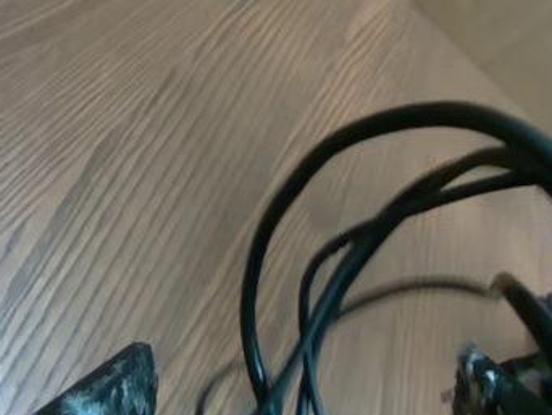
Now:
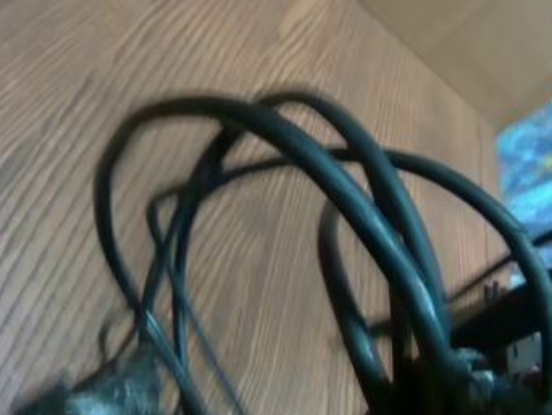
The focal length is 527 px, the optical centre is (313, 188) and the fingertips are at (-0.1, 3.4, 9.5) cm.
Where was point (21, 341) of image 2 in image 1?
[109, 312]
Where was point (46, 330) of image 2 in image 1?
[129, 303]
